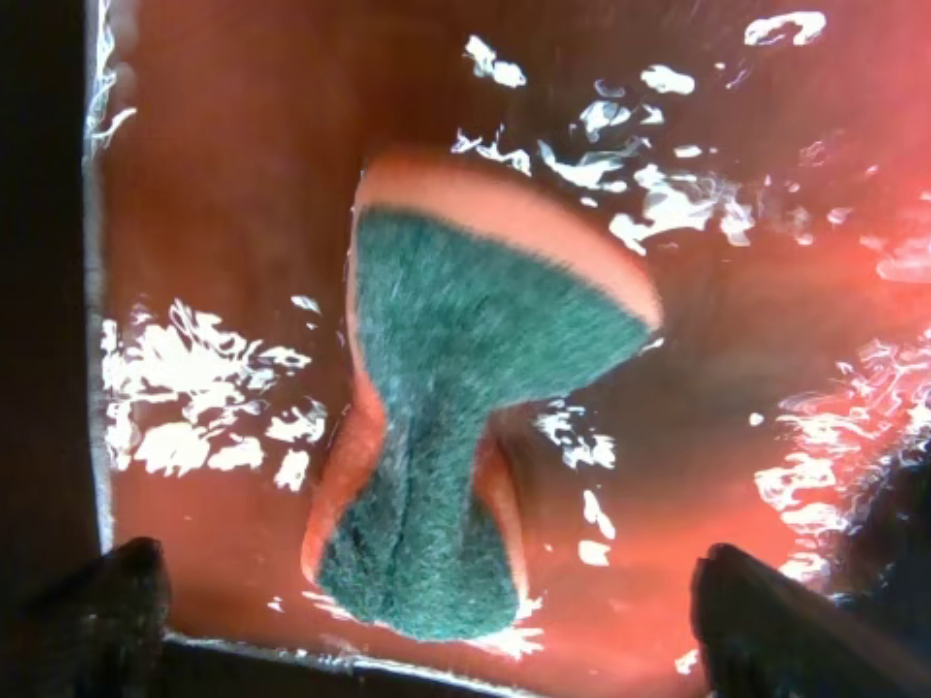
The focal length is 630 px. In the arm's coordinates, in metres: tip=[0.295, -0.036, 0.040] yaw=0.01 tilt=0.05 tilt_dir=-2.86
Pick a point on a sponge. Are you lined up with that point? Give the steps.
Sponge: pixel (489, 330)
Going straight down, the gripper lands at: (433, 487)
Gap right in the picture: about 0.008 m
Gap up in the picture: about 0.033 m
Picture right, in the arm's axes = (cos(yaw), sin(yaw)) = (cos(0.01), sin(0.01)) = (1.000, 0.010)
Picture up, in the arm's axes = (-sin(yaw), cos(yaw)) = (-0.010, 1.000)
Move = gap right * picture right + gap up * picture up = 0.008 * (1.000, 0.010) + 0.033 * (-0.010, 1.000) = (0.008, 0.033) m
Target = tip + move = (0.295, -0.036) + (0.008, 0.033) = (0.303, -0.003) m
Distance to move = sqrt(0.008^2 + 0.033^2) = 0.034 m
Lined up (within 0.02 m)? 0.034 >= 0.02, so no
